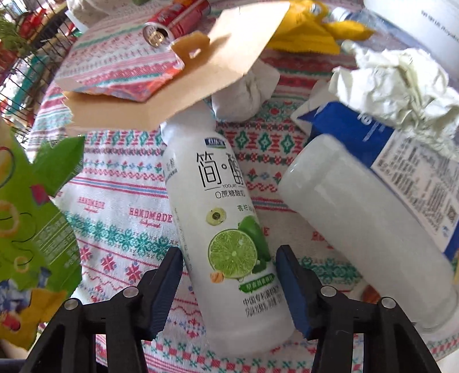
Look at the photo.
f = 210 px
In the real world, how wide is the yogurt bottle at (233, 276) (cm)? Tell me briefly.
Close to 3.6 cm.
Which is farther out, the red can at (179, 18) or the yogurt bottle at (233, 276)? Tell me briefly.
The red can is the farther one.
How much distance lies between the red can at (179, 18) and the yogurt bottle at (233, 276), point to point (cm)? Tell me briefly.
I'd say 24.9 cm.
